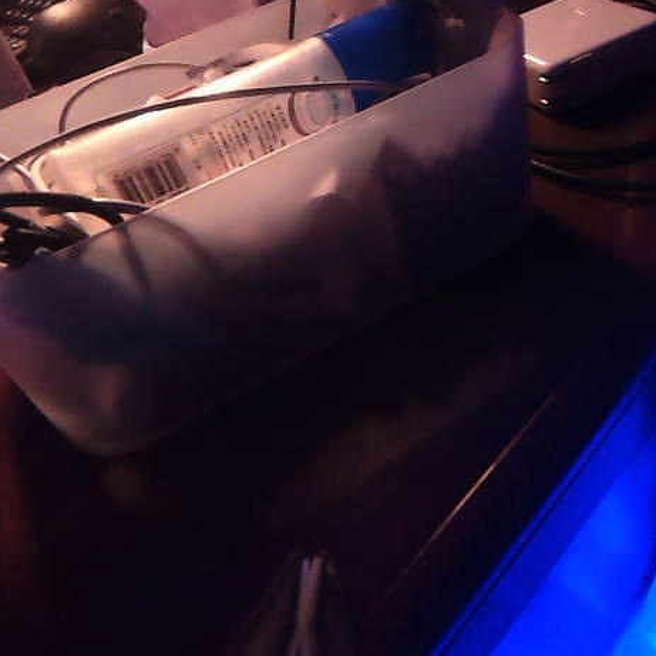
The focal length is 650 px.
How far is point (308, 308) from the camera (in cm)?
24.0
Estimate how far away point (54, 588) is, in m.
0.208
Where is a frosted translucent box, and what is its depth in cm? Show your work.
Location: (335, 245)
Edges: (15, 382), (525, 131)
Apparent size = √((525 − 15)² + (382 − 131)²) = 568 px
Physical size ≈ 20.5 cm
Depth = focal length × physical size ÷ apparent size = 650 × 20.5 ÷ 568 = 23.5 cm
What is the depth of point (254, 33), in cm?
30.6
